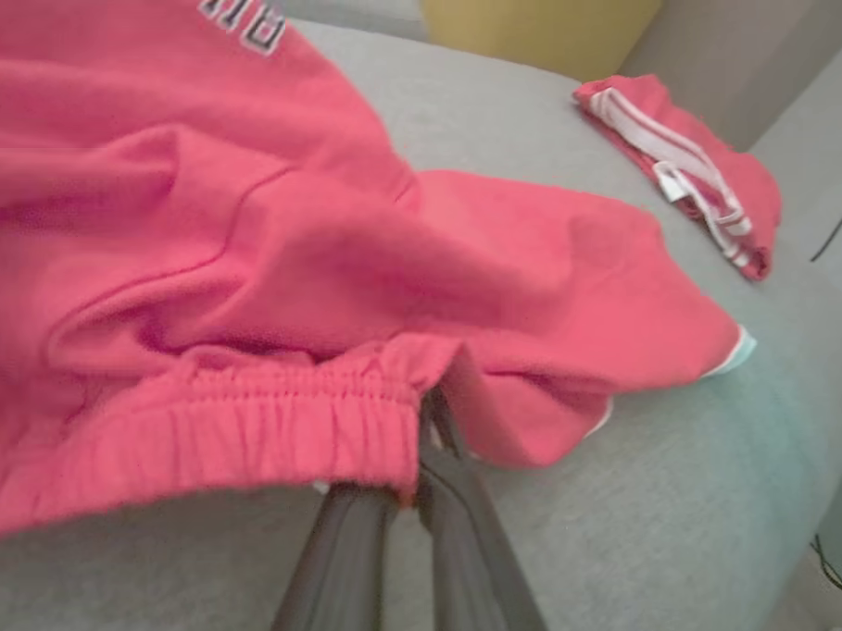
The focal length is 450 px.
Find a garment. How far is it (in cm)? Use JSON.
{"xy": [714, 179], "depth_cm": 32.4}
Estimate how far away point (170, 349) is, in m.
0.093
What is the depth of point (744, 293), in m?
0.307
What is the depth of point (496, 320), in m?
0.149
